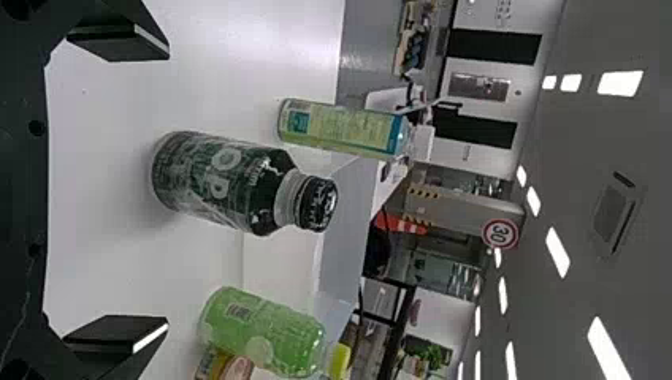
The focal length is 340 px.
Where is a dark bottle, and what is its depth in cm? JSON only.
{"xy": [230, 181], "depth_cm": 22.4}
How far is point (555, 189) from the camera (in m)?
5.479
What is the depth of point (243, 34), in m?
0.314
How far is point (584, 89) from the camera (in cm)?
528.0
